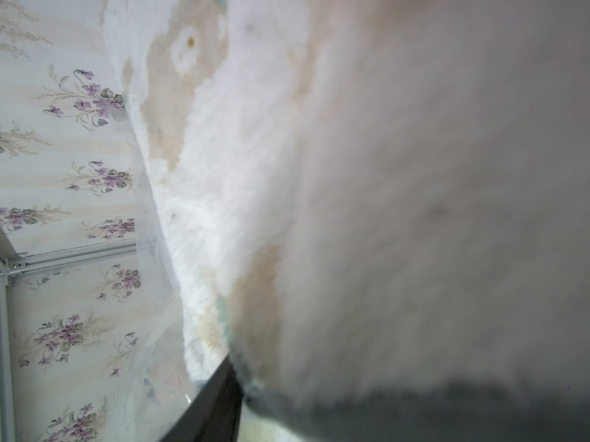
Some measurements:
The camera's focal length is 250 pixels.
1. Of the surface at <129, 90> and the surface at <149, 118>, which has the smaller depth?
surface at <149, 118>
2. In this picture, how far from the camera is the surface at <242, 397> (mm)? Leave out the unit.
73
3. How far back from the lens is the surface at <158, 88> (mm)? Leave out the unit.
117
